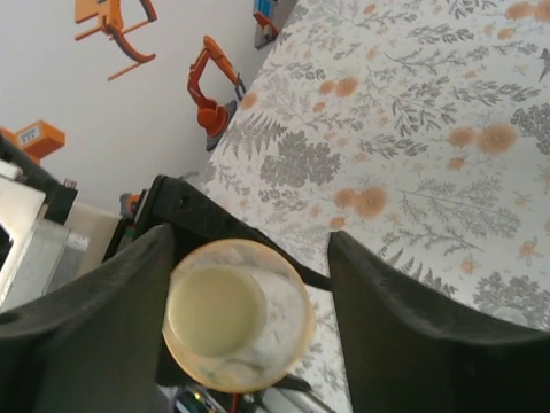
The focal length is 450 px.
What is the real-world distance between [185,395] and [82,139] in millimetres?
450

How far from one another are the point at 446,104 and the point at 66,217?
1.829 ft

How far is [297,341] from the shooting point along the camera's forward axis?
174 mm

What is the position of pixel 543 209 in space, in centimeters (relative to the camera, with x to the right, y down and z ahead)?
(28.9, 0.3, 49.8)

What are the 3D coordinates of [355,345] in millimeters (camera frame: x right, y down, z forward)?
(19, 33, 111)

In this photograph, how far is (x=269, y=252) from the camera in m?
0.187

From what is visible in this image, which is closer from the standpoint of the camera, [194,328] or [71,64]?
[194,328]

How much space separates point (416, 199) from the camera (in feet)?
1.931

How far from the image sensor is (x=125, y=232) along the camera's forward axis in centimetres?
22.8

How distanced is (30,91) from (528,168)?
2.310 ft

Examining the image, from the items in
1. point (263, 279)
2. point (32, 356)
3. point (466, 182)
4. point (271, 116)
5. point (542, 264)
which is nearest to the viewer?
point (32, 356)

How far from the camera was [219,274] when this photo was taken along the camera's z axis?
0.485 ft

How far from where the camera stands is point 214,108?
929mm

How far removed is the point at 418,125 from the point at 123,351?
1.970ft

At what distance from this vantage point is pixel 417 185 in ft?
1.951

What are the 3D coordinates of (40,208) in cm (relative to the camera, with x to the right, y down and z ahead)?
(-9.5, 0.1, 17.9)

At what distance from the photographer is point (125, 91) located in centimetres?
78.5

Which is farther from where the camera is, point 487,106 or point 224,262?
point 487,106

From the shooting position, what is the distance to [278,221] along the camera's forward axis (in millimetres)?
709

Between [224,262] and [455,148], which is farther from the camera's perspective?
[455,148]

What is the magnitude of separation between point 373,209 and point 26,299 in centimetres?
50.5

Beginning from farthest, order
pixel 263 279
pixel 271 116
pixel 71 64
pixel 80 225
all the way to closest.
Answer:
pixel 271 116
pixel 71 64
pixel 80 225
pixel 263 279

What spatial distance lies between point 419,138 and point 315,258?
0.220m
